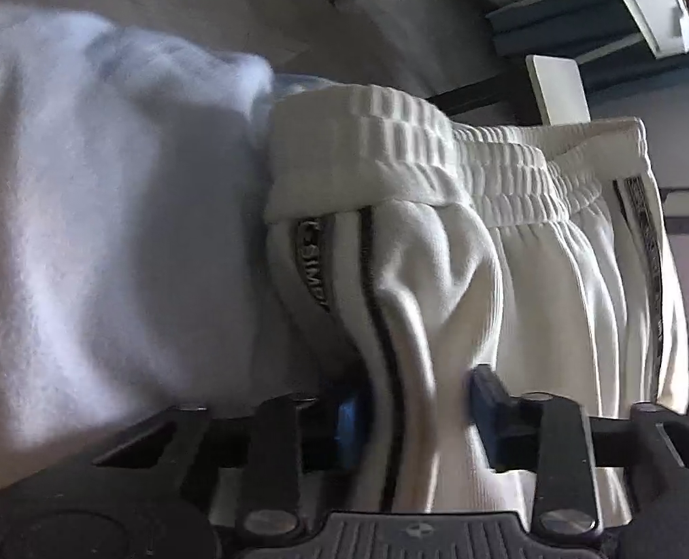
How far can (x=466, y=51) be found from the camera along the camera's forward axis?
1667mm

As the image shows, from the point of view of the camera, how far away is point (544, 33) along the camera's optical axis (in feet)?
5.461

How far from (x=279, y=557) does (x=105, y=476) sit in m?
0.033

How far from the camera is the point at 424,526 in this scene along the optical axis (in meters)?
0.062

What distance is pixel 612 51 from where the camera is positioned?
1.490 metres

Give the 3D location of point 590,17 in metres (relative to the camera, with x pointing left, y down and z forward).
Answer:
(-0.876, -0.969, 1.538)

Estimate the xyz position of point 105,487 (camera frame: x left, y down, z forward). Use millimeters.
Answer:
(38, 32, 68)

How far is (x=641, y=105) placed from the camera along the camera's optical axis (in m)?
1.622

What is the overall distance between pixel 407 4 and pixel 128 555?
167.1 centimetres

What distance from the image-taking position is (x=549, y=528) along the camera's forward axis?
0.190 feet

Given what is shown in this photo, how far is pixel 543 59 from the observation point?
40.96 inches

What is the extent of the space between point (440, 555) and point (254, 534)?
25mm

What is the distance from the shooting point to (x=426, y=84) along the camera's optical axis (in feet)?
4.784

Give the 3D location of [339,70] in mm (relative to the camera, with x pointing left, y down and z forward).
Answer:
(23, -516, 1193)

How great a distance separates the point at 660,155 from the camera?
1.594 meters
